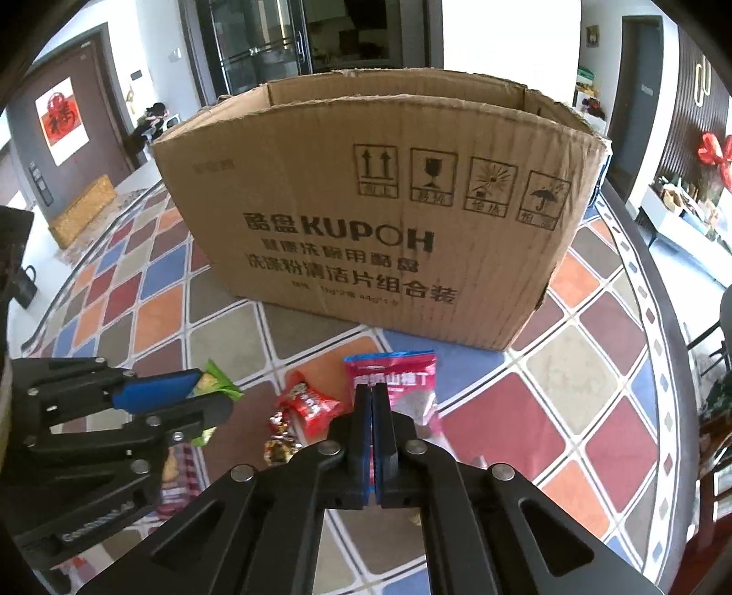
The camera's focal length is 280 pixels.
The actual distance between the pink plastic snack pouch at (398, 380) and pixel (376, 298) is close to 50 mm.
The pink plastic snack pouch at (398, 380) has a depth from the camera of 161 mm.
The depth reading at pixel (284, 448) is 138 mm.
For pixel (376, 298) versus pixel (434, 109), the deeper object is pixel (376, 298).
